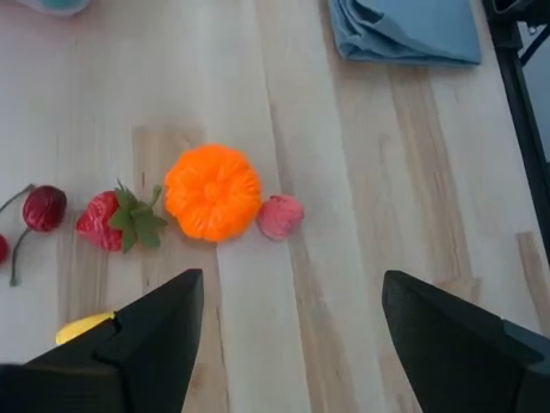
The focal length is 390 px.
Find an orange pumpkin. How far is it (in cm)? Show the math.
Location: (212, 179)
Endpoints: (212, 145), (212, 240)
Span in the image = 240 - 145 = 95 px
Physical span ≈ 5.0 cm
Depth = focal length × physical span / span in the image = 390 × 5.0 / 95 = 20.5 cm
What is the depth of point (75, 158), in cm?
22.1
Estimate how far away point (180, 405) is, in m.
0.087
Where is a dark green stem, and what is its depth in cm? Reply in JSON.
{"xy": [26, 190], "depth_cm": 21.2}
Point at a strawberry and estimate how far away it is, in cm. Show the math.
Location: (119, 221)
Endpoints: (82, 214), (166, 221)
Span in the image = √((166 - 82)² + (221 - 214)²) = 84 px
Physical span ≈ 4.3 cm
Depth = focal length × physical span / span in the image = 390 × 4.3 / 84 = 20.0 cm
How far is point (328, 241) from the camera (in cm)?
24.2
